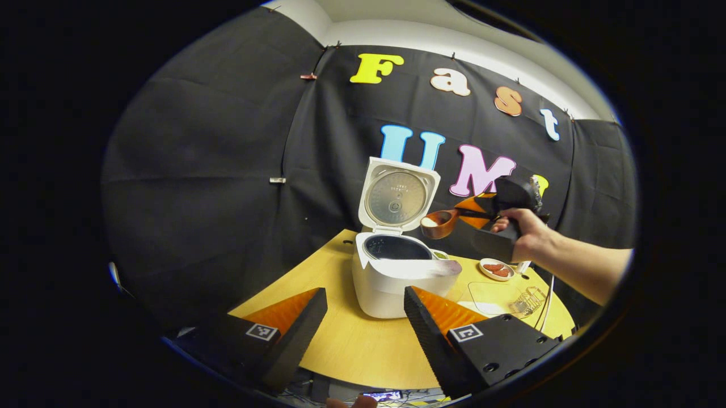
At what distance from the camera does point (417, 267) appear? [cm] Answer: Approximately 33.9 centimetres
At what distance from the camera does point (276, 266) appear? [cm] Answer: Approximately 97.3 centimetres
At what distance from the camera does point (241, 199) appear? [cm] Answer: Approximately 67.8 centimetres
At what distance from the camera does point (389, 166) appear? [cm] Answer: Approximately 49.5 centimetres
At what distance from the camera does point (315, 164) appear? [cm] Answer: Approximately 93.3 centimetres
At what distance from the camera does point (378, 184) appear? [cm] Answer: Approximately 52.3 centimetres
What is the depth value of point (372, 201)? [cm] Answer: Approximately 54.8 centimetres
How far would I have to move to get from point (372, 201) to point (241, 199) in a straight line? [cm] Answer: Approximately 59.3 centimetres
